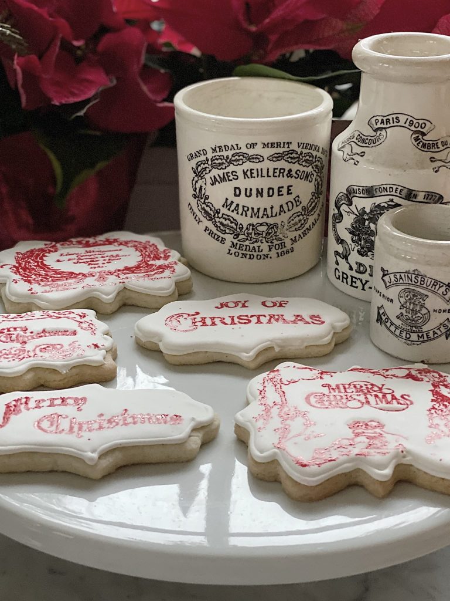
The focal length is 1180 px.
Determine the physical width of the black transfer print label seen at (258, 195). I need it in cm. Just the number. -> 7
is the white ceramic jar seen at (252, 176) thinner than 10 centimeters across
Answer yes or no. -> Yes
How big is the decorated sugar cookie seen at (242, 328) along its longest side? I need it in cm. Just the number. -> 11
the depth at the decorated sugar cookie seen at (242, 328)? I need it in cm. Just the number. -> 60
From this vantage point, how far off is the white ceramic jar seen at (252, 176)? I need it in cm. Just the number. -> 63
